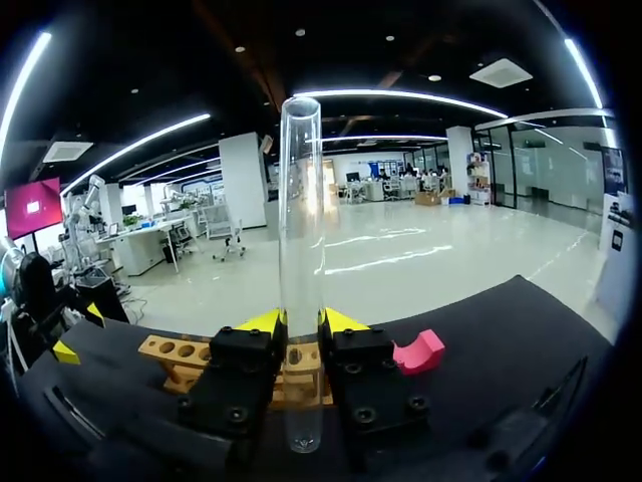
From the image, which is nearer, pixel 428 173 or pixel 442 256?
pixel 442 256

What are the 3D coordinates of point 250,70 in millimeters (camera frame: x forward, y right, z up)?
(2163, -783, 2202)

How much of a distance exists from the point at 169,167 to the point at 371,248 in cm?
578.6

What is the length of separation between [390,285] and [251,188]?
3.93 metres

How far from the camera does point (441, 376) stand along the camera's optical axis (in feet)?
0.60

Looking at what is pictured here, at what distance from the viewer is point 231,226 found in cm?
314.6

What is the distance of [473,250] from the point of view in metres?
2.27

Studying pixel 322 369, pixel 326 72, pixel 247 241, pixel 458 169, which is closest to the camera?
pixel 322 369

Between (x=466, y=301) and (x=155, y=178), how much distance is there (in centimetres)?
692.2

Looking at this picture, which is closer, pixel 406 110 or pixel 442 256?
pixel 442 256

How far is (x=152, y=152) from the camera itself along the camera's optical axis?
419.0 centimetres

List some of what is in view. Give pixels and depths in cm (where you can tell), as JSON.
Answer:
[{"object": "clear glass test tube", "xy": [302, 252]}, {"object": "pink block", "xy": [420, 351], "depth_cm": 20.9}, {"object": "rack", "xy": [182, 355], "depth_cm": 17.5}]

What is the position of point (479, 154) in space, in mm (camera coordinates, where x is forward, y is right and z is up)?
(4115, 4752, 2203)

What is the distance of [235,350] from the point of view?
0.226ft

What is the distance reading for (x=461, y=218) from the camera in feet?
12.14

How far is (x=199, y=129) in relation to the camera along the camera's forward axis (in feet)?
12.73

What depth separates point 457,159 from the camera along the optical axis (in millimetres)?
4743

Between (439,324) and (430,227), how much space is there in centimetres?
380.2
